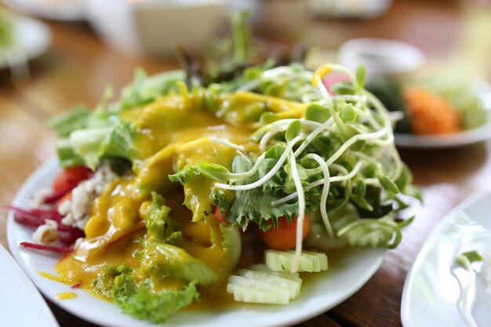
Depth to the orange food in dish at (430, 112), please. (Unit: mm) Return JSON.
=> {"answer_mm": 575}
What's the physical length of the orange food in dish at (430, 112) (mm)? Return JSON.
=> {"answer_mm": 53}
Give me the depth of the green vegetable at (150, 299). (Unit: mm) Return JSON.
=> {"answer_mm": 364}
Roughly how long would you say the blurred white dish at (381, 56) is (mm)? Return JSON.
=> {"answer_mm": 83}
